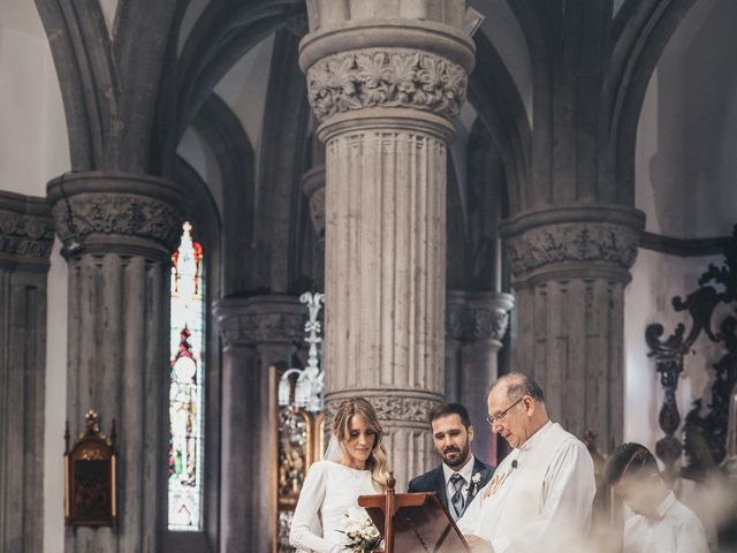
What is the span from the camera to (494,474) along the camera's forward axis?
8633mm

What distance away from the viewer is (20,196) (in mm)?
17234

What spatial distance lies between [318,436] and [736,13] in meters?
6.00

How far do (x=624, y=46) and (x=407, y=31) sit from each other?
5797 mm

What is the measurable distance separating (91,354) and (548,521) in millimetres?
9386

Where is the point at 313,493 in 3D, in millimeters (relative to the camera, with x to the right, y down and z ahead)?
(-269, 1067, 9500)

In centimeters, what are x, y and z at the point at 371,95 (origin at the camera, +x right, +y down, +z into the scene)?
(2, -116, 1238)

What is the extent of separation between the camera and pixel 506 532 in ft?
26.5

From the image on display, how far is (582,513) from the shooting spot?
796cm

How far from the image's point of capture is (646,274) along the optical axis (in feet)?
60.3

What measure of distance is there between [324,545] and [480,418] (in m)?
13.4

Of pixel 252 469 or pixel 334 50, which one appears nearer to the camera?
pixel 334 50

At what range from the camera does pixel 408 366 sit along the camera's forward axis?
12094 mm

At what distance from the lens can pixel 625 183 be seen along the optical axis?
17641mm

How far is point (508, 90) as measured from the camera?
1822cm

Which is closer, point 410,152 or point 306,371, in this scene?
point 410,152

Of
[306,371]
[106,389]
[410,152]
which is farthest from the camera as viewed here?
[306,371]

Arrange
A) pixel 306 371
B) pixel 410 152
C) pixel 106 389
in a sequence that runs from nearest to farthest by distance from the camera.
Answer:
pixel 410 152 < pixel 106 389 < pixel 306 371

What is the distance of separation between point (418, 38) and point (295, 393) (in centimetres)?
924

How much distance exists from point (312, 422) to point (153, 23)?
195 inches

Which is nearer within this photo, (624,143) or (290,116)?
(624,143)

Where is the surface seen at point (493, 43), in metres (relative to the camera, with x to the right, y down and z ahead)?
(1.18, -2.21, 18.30)

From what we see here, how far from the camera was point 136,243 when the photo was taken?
1692 centimetres
